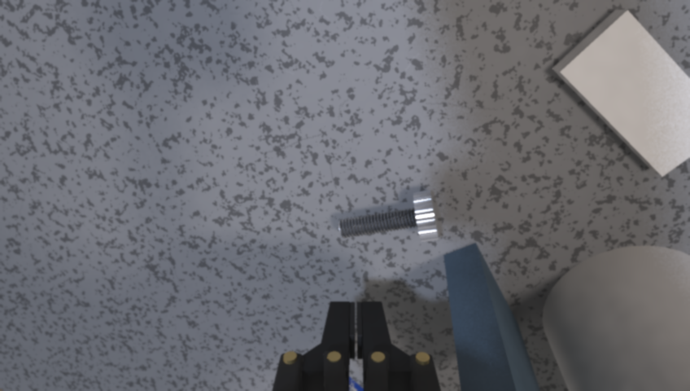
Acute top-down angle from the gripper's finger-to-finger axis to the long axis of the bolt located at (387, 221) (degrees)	13°
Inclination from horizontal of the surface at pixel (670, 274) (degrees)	90°
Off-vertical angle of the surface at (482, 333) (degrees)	0°
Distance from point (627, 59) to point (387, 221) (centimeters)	12 cm
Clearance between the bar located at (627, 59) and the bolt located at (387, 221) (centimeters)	7 cm
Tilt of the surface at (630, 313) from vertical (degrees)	0°
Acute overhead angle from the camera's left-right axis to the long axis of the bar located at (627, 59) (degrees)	40°
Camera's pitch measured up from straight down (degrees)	26°
